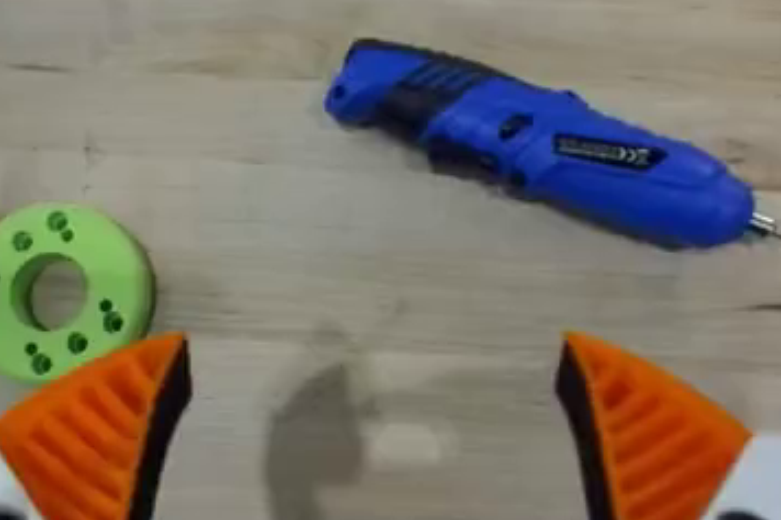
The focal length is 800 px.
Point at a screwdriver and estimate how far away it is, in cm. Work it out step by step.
Pixel: (538, 132)
Edge pixels: (542, 200), (583, 98)
Apparent size = √((583 − 542)² + (200 − 98)²) = 110 px
Physical size ≈ 5.1 cm
Distance = focal length × physical size / apparent size = 800 × 5.1 / 110 = 37.1 cm
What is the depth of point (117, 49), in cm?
42.2
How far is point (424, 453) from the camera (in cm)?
39.0
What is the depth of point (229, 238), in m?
0.41
